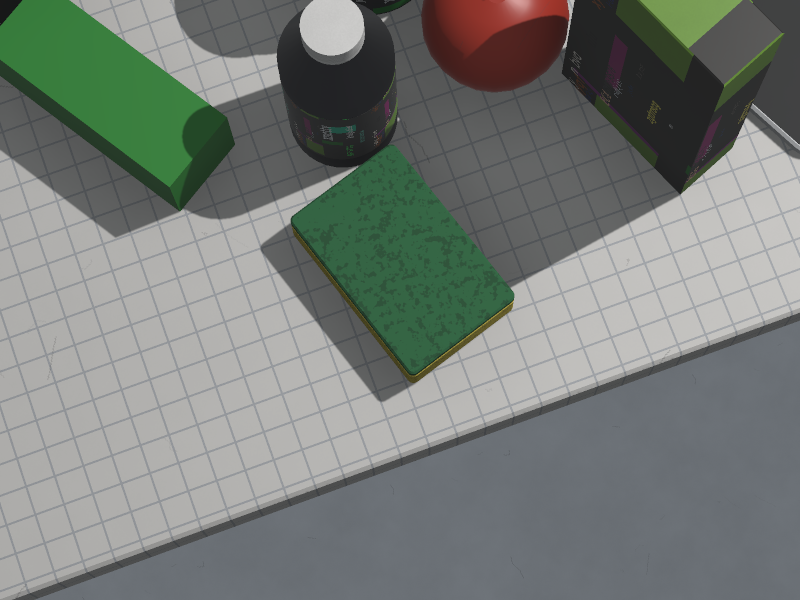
### checking depth order, the box at (672,74) or the point at (773,453) nearer the camera? Reply in plain English.
The box at (672,74) is the nearer one.

### distance camera the point at (568,3)
Reply in plain English.
About 114.2cm.

### The point at (551,329) — depth? Reply in plain English.
Approximately 110.1cm.

### Estimate the distance from the camera to the sponge at (402,263). Reply in plain English.
108.3cm or so.

### Is distance camera to the point at (199,147) smaller than 240cm? Reply YES or NO.
YES

### What's the depth of the block at (113,97) in this frame? Reply in plain English.
It's 108.5cm away.

### The bottle at (339,82) is how far from the camera? Reply in plain English.
Looks like 101.8cm.

### is the point at (651,159) further away than 200cm from cam
Reply YES or NO.
NO

